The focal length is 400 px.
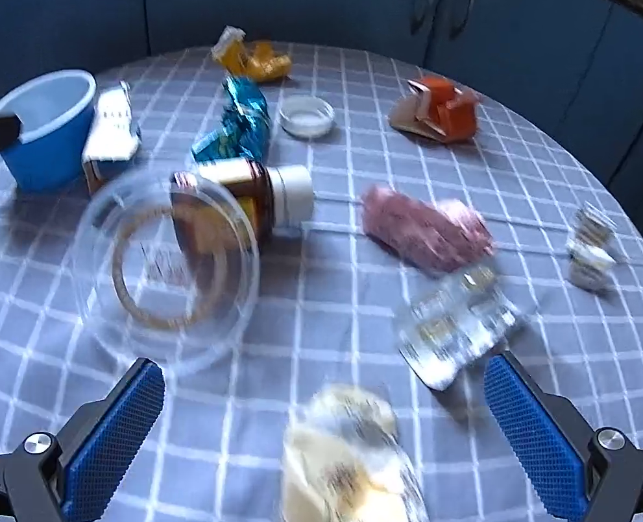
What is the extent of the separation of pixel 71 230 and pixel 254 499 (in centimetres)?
17.7

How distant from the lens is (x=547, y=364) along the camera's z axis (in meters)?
0.18

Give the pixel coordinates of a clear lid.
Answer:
[168,268]

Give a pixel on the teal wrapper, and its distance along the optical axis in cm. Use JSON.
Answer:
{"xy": [235, 122], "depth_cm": 24.0}

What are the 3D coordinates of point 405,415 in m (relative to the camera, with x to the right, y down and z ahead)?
(0.037, 0.068, 0.163)

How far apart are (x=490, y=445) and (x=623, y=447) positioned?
0.11 meters

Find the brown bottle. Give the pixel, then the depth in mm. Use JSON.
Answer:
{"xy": [245, 196], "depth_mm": 182}

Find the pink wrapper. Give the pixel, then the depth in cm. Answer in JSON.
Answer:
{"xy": [423, 226], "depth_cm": 20.4}

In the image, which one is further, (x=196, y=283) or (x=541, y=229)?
(x=541, y=229)

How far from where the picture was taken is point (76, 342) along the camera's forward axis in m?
0.16

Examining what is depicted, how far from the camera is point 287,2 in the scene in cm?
39.2

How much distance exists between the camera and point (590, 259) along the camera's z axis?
0.21 meters

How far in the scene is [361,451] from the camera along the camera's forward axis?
0.443 ft

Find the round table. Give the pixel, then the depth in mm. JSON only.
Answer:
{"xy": [610, 377], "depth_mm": 178}

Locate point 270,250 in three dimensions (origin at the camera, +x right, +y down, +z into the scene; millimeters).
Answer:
(-27, -5, 209)

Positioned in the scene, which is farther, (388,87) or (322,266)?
(388,87)

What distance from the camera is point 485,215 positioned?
0.24 metres

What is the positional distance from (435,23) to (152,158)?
16.56 inches

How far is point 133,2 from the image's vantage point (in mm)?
336

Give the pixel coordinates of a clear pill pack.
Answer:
(460, 330)

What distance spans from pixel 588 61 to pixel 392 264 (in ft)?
2.22

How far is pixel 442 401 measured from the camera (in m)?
0.17

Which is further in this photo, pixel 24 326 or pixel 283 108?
pixel 283 108
